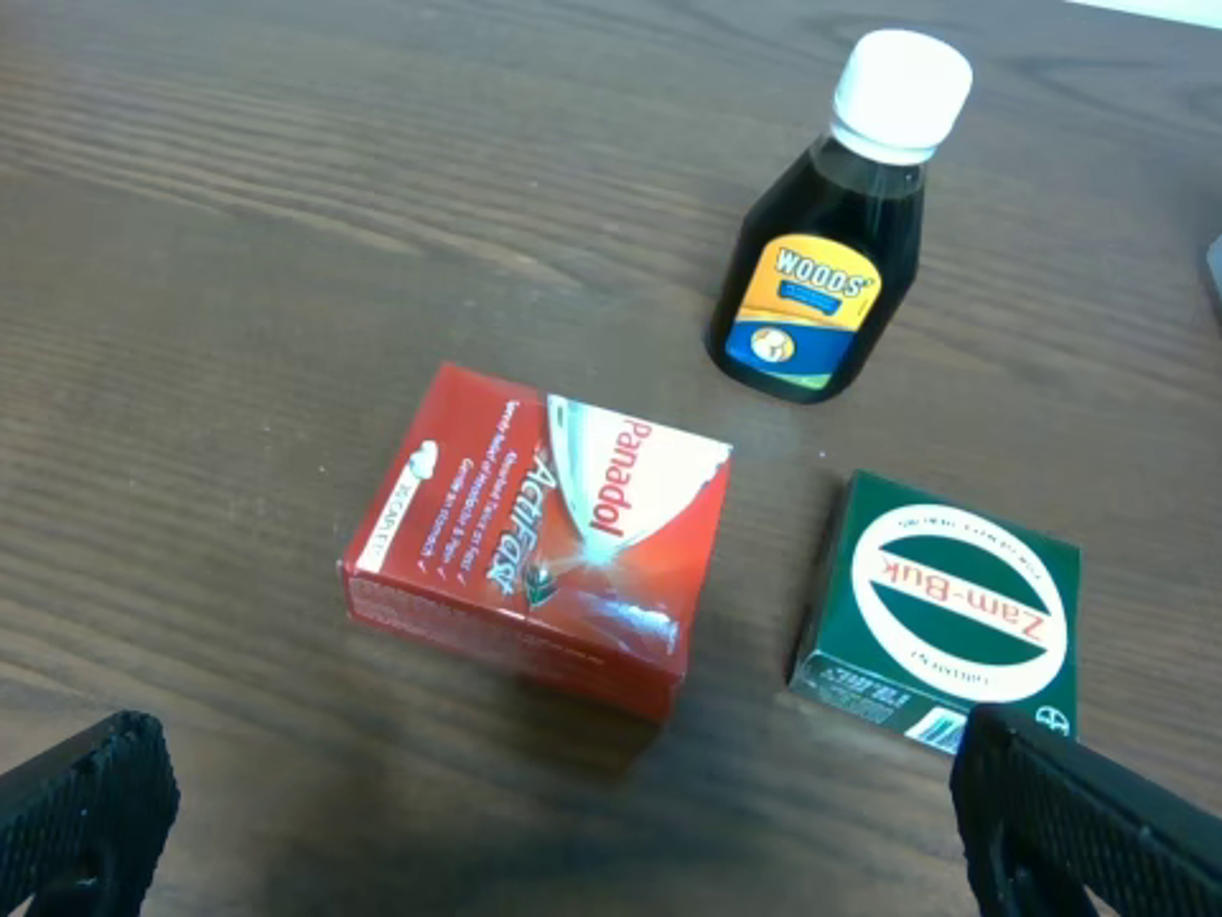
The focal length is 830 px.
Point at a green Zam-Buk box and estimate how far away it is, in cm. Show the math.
Position in the image: (940, 632)
Opposite edges: (824, 582), (1075, 673)
Size in pixels = √((1075 − 824)² + (673 − 582)²) = 267 px
Physical size ≈ 6.4 cm
Distance = focal length × physical size / size in pixels = 830 × 6.4 / 267 = 19.9 cm
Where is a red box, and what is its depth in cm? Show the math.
Position in the image: (528, 551)
Opposite edges: (385, 479), (698, 585)
Size in pixels = √((698 − 385)² + (585 − 479)²) = 330 px
Physical size ≈ 8.3 cm
Distance = focal length × physical size / size in pixels = 830 × 8.3 / 330 = 20.9 cm
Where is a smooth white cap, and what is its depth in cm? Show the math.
Position in the image: (907, 75)
Opposite edges: (844, 69), (953, 124)
Size in pixels = √((953 − 844)² + (124 − 69)²) = 122 px
Physical size ≈ 3.1 cm
Distance = focal length × physical size / size in pixels = 830 × 3.1 / 122 = 21.1 cm
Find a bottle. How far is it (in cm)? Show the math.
Position in the image: (823, 266)
Opposite edges: (771, 189), (920, 239)
Size in pixels = √((920 − 771)² + (239 − 189)²) = 157 px
Physical size ≈ 4.4 cm
Distance = focal length × physical size / size in pixels = 830 × 4.4 / 157 = 23.3 cm
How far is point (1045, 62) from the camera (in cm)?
45.2
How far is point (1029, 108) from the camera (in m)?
0.419
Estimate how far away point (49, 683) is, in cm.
20.5
